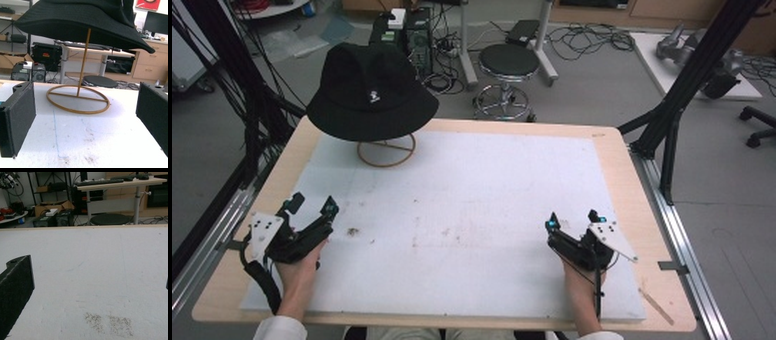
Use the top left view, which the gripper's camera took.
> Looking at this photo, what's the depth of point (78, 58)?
Roughly 2.82 meters.
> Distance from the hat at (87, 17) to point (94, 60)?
Roughly 2.55 meters.
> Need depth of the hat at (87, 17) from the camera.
Roughly 0.22 meters.
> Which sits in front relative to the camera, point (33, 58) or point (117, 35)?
Point (117, 35).
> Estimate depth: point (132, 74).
Roughly 3.12 meters.
